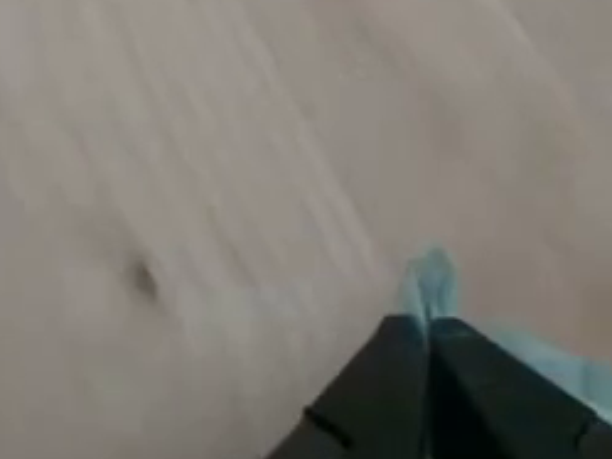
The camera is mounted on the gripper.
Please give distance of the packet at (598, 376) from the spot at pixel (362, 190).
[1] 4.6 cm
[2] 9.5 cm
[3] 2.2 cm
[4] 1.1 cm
[1] 4.6 cm
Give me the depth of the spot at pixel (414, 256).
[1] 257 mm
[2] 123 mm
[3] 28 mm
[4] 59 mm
[2] 123 mm
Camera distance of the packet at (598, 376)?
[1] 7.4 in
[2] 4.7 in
[2] 4.7 in
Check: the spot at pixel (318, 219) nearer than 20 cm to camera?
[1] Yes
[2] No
[1] Yes
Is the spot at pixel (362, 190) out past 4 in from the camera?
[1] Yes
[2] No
[1] Yes
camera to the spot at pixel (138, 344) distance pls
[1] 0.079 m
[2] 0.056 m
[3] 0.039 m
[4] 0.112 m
[4] 0.112 m
